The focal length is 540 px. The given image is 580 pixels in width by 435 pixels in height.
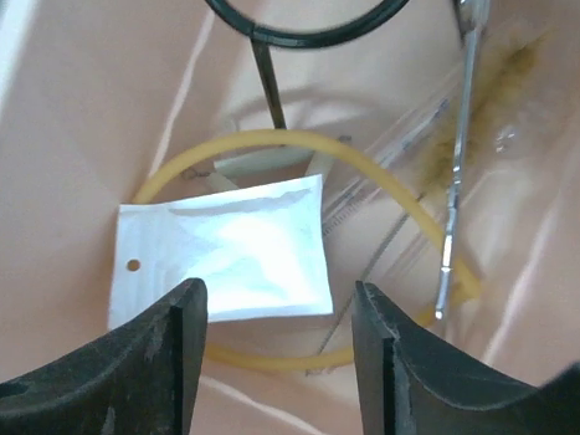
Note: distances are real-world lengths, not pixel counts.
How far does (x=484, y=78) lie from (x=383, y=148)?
0.194 ft

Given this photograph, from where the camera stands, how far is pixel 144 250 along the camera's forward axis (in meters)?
0.24

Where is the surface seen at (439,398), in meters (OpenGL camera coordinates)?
(0.018, -0.021, -0.063)

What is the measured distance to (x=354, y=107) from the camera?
0.930 ft

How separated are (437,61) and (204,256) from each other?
0.503 feet

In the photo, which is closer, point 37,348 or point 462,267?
point 37,348

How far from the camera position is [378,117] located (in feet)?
0.92

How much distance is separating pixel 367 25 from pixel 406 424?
0.406ft

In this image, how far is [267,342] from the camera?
0.948 ft

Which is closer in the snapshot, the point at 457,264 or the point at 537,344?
the point at 537,344

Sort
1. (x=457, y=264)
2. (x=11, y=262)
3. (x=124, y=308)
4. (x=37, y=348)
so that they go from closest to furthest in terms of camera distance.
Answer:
(x=11, y=262)
(x=37, y=348)
(x=124, y=308)
(x=457, y=264)

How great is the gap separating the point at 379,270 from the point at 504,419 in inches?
9.27

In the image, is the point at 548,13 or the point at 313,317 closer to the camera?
the point at 548,13

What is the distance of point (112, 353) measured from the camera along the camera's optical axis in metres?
0.09

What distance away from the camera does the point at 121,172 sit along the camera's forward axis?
0.23 m

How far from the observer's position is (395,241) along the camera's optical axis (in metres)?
0.28

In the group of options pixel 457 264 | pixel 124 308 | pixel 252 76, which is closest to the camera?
pixel 124 308

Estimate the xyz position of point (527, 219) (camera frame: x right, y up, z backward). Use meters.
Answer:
(0.112, -0.001, -0.251)

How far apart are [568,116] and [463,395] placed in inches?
8.59

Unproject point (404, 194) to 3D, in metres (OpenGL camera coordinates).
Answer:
(0.055, 0.011, -0.257)

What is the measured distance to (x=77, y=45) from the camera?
0.18m

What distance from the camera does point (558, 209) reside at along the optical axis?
0.23 metres
